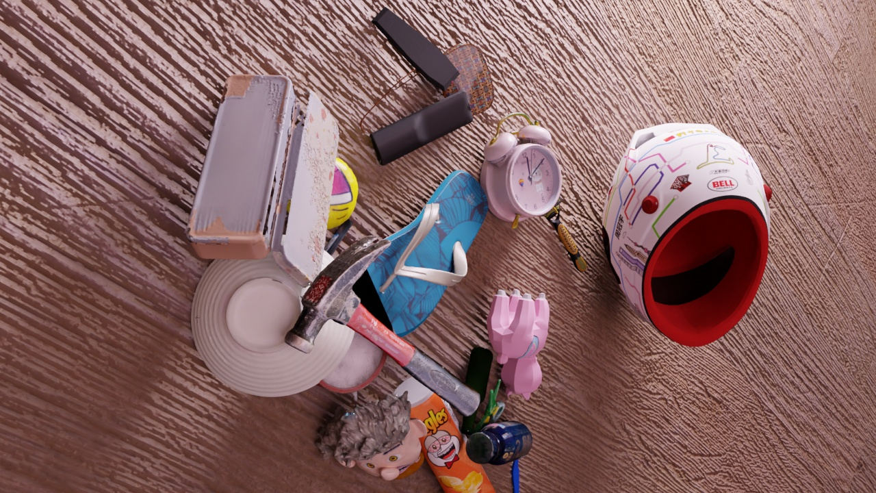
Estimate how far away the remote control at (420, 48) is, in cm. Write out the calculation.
Opposite edges: (378, 13), (451, 82)
True size across the view ≈ 12.6 cm
Apparent size = sqrt((451 - 378)^2 + (82 - 13)^2) = 100 px
Focal length ≈ 630 px
Distance = focal length * true size / apparent size = 630 * 12.6 / 100 = 79.4 cm
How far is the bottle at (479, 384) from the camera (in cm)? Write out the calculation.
Opposite edges: (483, 348), (466, 435)
True size across the view ≈ 12.2 cm
Apparent size = sqrt((483 - 466)^2 + (435 - 348)^2) = 89 px
Distance = focal length * true size / apparent size = 630 * 12.2 / 89 = 86.4 cm
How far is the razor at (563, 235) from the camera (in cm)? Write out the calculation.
Opposite edges: (555, 203), (584, 271)
True size across the view ≈ 11.7 cm
Apparent size = sqrt((584 - 555)^2 + (271 - 203)^2) = 74 px
Distance = focal length * true size / apparent size = 630 * 11.7 / 74 = 99.6 cm
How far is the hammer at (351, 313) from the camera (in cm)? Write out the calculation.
Opposite edges: (287, 332), (478, 408)
True size across the view ≈ 23.5 cm
Apparent size = sqrt((478 - 287)^2 + (408 - 332)^2) = 206 px
Distance = focal length * true size / apparent size = 630 * 23.5 / 206 = 71.9 cm
